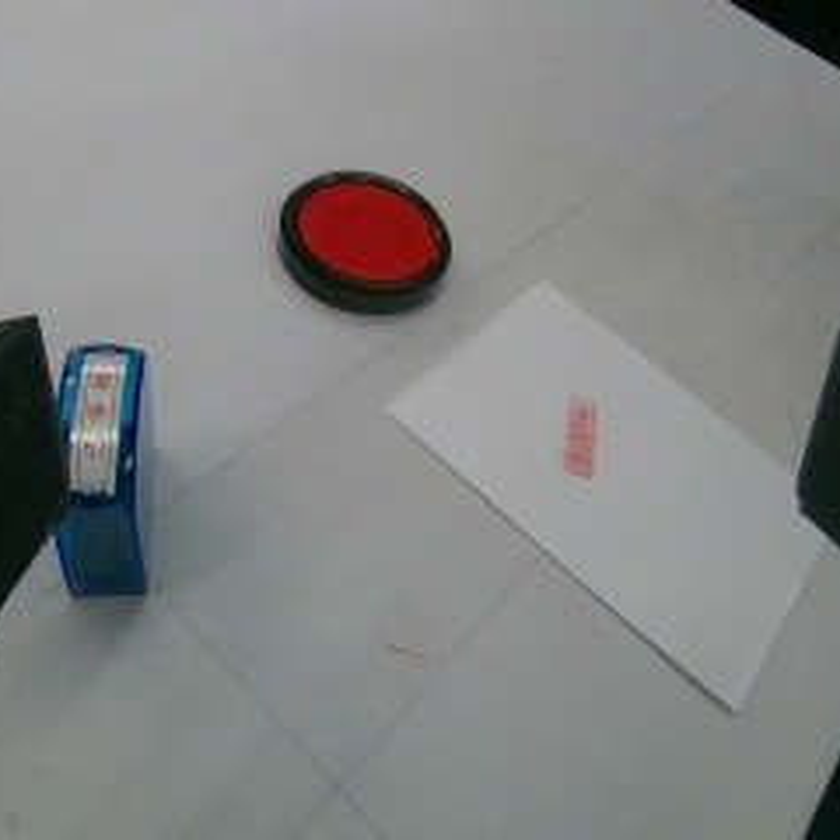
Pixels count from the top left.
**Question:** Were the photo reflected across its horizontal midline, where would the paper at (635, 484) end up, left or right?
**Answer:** right

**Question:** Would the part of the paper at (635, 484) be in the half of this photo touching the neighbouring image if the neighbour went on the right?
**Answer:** yes

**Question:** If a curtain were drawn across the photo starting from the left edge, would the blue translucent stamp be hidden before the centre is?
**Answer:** yes

